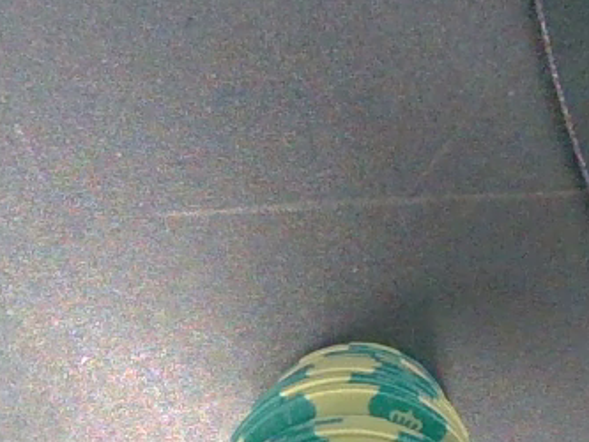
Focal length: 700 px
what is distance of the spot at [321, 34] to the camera approx. 14.0cm
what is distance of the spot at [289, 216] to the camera approx. 14.3cm
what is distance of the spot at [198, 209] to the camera approx. 14.4cm
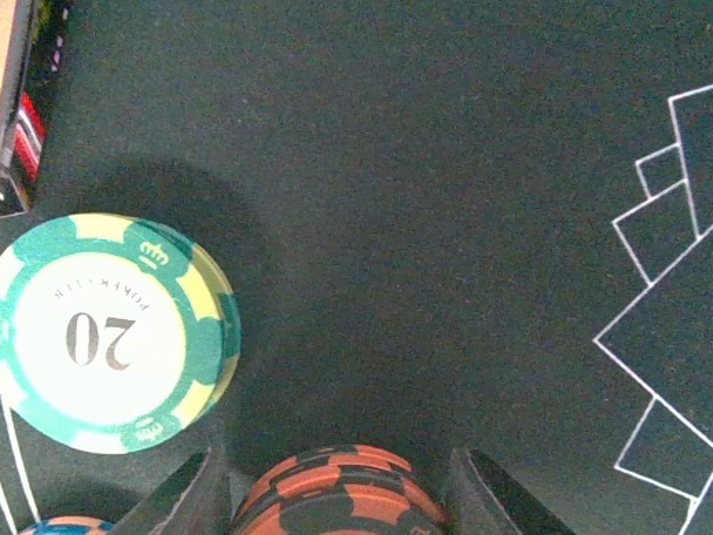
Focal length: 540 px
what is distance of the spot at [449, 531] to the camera approx. 8.6cm
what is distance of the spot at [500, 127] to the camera approx. 9.2cm
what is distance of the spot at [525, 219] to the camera approx. 9.5cm
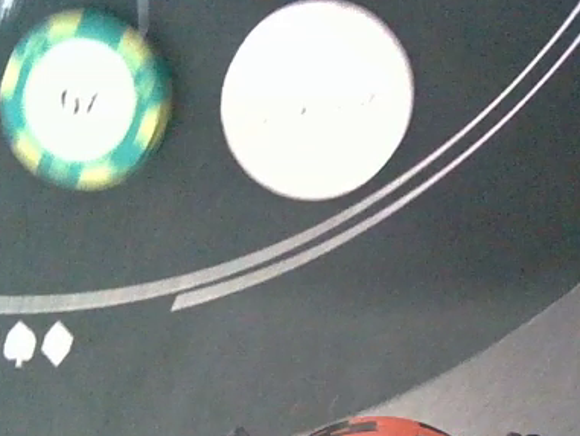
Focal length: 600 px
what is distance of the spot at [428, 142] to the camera approx. 15.7cm
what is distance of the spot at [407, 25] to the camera approx. 15.6cm
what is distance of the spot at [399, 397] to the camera approx. 16.2cm
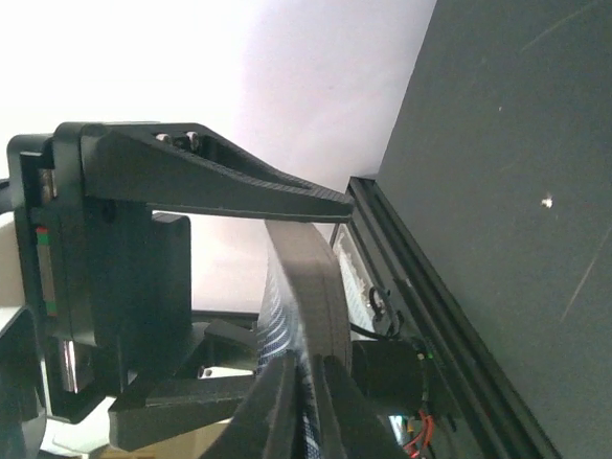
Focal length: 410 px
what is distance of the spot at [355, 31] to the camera approx. 48.8cm
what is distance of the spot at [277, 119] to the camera approx. 53.5cm
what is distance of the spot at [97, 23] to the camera approx. 44.2cm
